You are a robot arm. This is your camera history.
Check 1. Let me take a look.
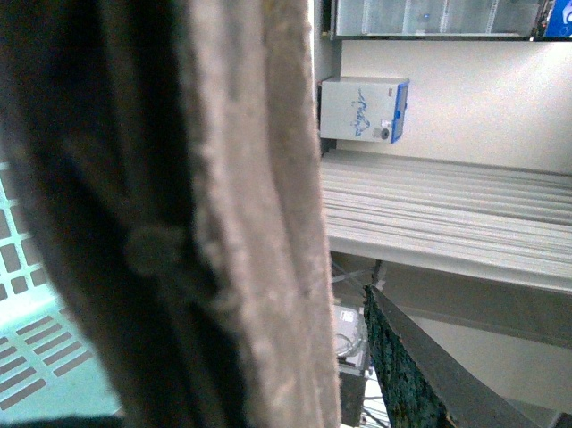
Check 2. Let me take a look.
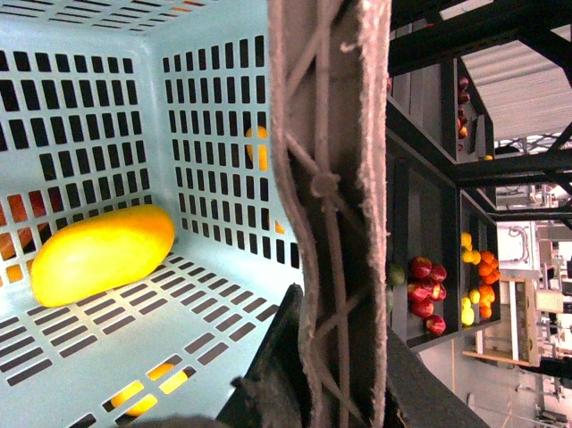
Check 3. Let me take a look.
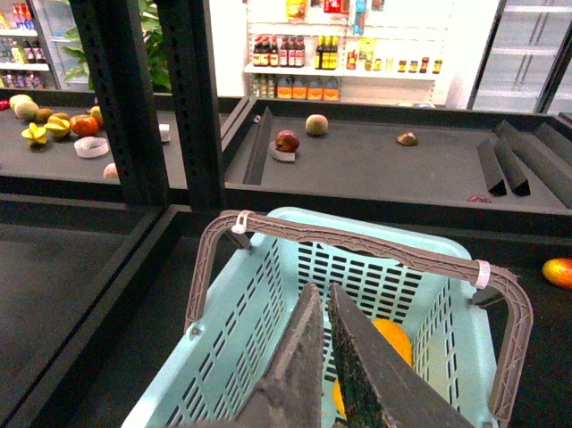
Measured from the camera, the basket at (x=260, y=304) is 49.6 cm away.
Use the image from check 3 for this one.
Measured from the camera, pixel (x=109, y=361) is 54.1 cm away.
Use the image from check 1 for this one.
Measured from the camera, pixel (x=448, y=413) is 5.8 cm away.
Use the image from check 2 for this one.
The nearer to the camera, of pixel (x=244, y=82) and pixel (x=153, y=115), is pixel (x=244, y=82).
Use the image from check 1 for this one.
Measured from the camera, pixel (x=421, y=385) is 6.5 cm away.
